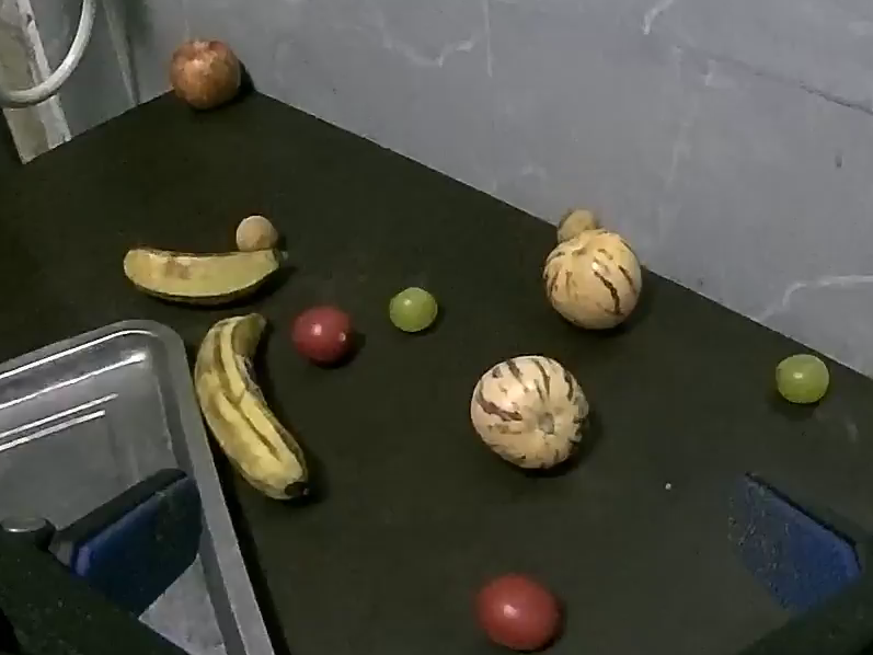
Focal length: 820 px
In image coordinates where x increases rightward, what sign, positive or negative, does the horizontal displacement from the striped yellow melon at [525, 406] to the banana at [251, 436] have?
negative
For an observer opposite the camera and looking at it, does the striped yellow melon appear to the left of the banana?
yes
